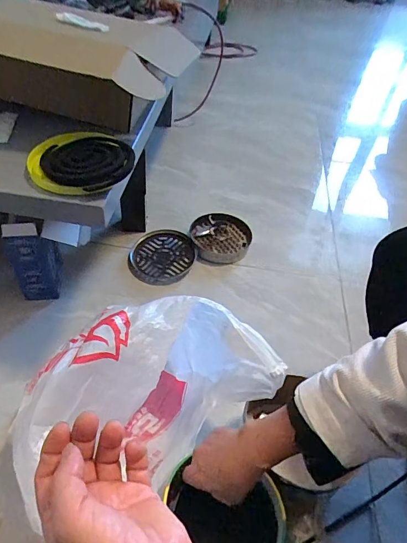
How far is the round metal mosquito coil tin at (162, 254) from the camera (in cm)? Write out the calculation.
Endpoints: (127, 257), (195, 257)
Actual size ≈ 15.0 cm
Size in the image = 195 − 127 = 68 px
Focal length ≈ 380 px
Distance from the camera = focal length × actual size / size in the image = 380 × 15.0 / 68 = 83.8 cm
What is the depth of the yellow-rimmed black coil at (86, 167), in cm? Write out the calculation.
Endpoints: (25, 163), (135, 163)
Actual size ≈ 14.8 cm
Size in the image = 135 − 25 = 110 px
Distance from the camera = focal length × actual size / size in the image = 380 × 14.8 / 110 = 51.1 cm
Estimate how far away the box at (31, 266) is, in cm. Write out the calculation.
Endpoints: (25, 222), (46, 300)
Actual size ≈ 14.6 cm
Size in the image = √((46 − 25)² + (300 − 222)²) = 81 px
Distance from the camera = focal length × actual size / size in the image = 380 × 14.6 / 81 = 68.5 cm
